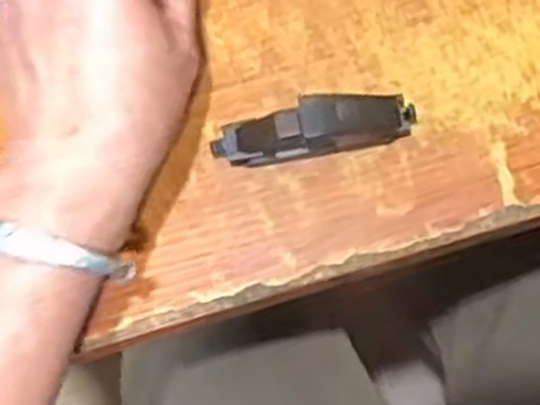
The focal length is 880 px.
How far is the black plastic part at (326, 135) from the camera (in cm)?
35.8
